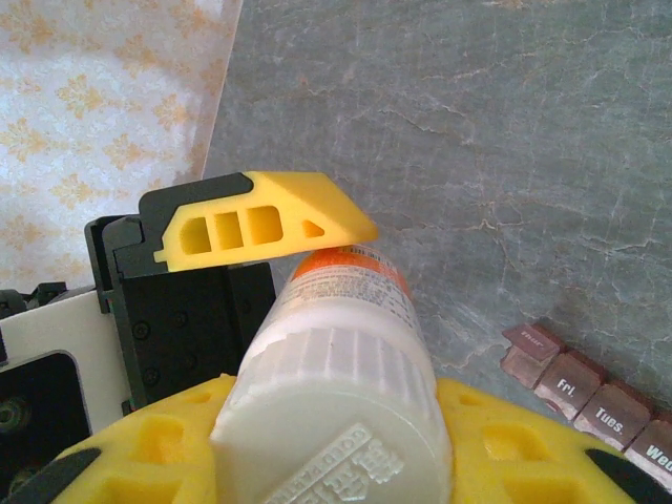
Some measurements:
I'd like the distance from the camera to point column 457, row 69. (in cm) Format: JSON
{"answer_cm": 33.0}
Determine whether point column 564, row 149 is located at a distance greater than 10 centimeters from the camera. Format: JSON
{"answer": true}
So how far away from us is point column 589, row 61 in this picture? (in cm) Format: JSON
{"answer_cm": 26.4}
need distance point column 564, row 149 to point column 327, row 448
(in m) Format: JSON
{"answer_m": 0.280}
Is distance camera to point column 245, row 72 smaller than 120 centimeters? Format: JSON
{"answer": true}
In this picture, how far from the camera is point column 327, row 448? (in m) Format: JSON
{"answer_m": 0.068}
